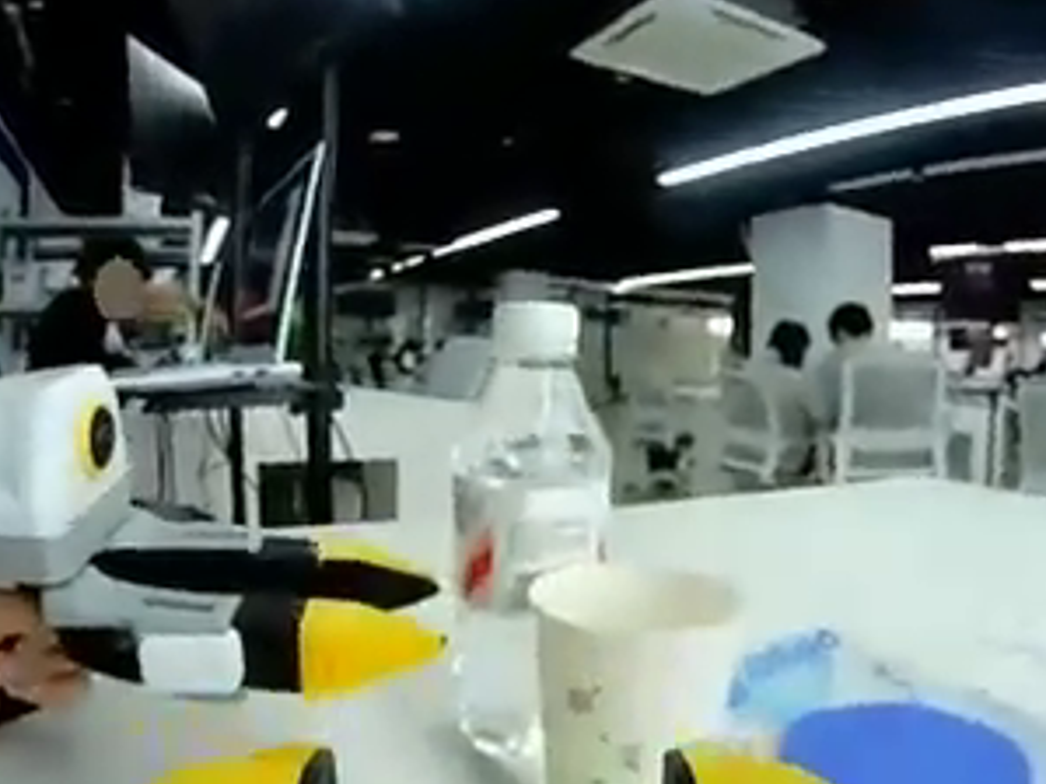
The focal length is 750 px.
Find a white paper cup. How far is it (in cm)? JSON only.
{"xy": [638, 642], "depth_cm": 19.5}
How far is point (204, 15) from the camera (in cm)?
97.4
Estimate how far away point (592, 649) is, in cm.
20.0
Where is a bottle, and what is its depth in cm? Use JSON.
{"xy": [536, 456], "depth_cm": 26.3}
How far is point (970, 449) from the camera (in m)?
2.983
